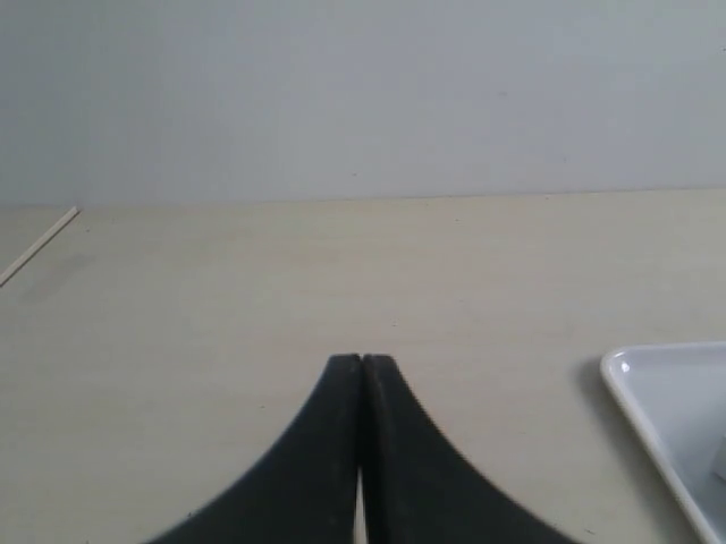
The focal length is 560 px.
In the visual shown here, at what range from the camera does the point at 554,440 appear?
346mm

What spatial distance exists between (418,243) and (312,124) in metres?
0.188

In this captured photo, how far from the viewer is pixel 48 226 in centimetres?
65.6

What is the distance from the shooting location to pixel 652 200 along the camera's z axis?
64.2cm

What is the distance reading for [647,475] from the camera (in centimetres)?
32.2

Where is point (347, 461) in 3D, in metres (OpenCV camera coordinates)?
(-0.002, 0.030, 0.078)

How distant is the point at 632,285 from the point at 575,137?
0.725 feet

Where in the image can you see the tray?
(668, 404)

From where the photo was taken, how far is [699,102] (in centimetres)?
62.3

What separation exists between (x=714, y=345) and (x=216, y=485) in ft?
1.154

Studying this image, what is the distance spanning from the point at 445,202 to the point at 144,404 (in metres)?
0.401

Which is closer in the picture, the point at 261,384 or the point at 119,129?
the point at 261,384

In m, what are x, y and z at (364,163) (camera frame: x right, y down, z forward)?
(0.004, -0.099, 0.662)

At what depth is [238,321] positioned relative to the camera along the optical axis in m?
0.474

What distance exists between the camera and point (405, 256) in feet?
1.817

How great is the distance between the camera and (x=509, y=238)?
0.577 meters
